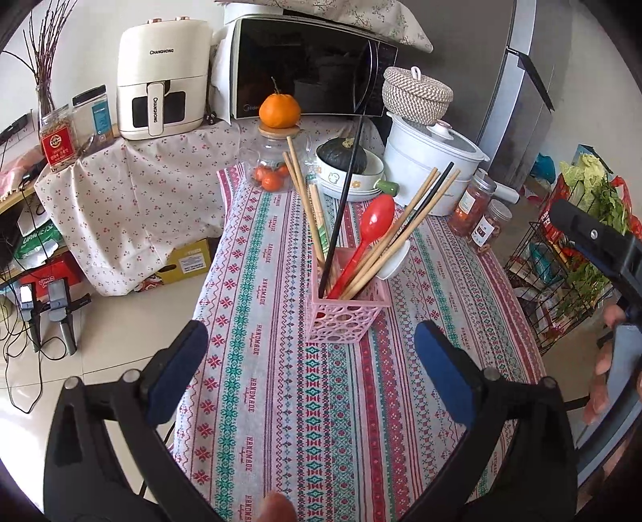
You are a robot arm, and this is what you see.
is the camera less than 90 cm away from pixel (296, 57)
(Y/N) Y
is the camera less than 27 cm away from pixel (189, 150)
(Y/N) N
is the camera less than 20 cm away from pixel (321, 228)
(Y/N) N
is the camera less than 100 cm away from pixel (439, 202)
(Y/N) Y
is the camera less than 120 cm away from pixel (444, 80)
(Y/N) Y
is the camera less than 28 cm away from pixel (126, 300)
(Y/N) N
